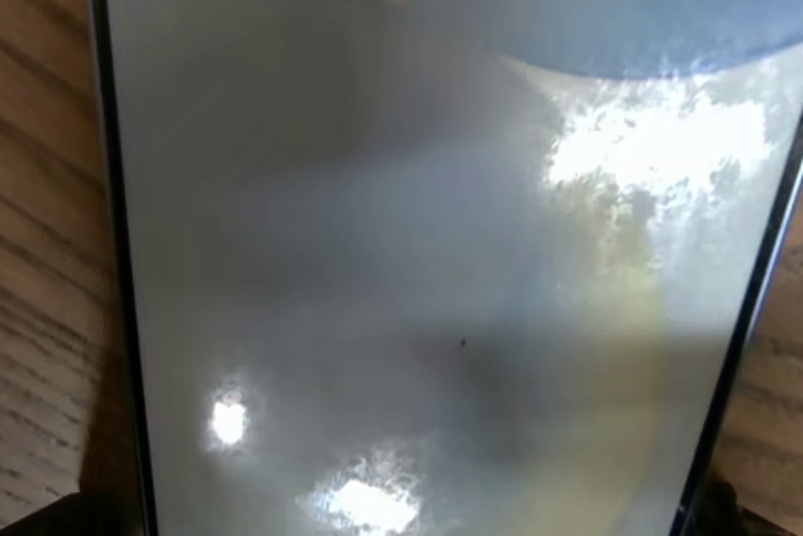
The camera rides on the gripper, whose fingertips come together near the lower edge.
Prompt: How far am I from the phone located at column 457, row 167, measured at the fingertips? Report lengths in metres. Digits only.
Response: 0.057

